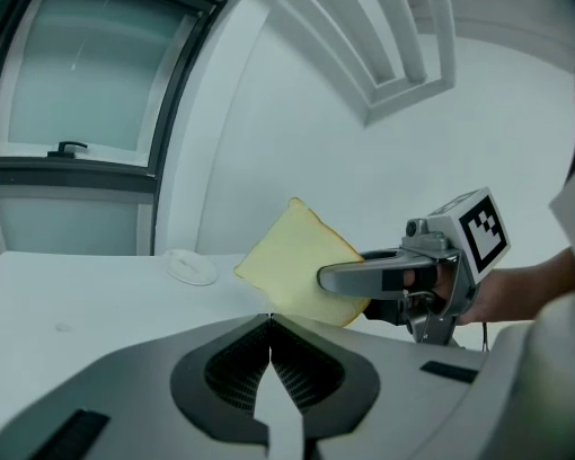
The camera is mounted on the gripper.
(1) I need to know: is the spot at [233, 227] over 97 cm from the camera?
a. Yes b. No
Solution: b
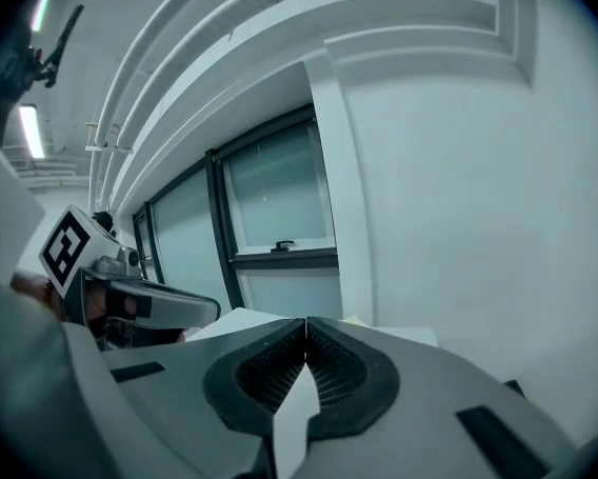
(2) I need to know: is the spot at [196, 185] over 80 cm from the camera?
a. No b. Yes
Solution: b
